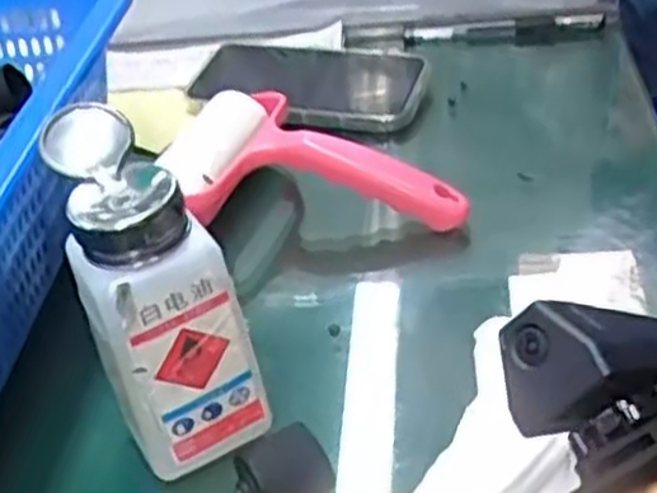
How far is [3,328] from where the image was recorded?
1.360 ft

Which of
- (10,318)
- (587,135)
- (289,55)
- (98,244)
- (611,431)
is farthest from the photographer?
(587,135)

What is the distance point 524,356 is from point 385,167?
26.0 cm

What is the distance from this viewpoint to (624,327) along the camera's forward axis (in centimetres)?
25.2

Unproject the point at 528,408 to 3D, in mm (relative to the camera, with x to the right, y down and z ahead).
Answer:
(53, 43, 241)

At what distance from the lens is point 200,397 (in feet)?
1.199

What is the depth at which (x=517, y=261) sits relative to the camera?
2.691ft

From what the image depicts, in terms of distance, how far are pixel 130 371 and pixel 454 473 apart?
0.462 feet

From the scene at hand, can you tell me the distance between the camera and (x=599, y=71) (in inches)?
28.33

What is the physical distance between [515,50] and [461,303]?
28.0 centimetres

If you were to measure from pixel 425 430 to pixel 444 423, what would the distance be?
0.023 m

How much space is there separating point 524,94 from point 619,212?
162mm

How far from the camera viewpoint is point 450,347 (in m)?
0.926

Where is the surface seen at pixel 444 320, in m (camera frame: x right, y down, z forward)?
(0.113, 0.073, 0.896)

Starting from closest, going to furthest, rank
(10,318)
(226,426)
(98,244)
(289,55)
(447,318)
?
1. (98,244)
2. (226,426)
3. (10,318)
4. (289,55)
5. (447,318)

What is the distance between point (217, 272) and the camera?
1.127ft

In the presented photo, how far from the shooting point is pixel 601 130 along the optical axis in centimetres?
74.2

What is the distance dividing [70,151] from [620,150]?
1.777 feet

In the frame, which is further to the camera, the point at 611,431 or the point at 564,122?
the point at 564,122

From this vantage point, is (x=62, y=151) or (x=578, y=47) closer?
(x=62, y=151)

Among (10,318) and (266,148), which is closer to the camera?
(10,318)

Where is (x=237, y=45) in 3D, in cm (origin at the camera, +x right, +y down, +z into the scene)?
(-6.9, -15.1, 69.3)

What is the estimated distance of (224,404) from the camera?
14.83 inches
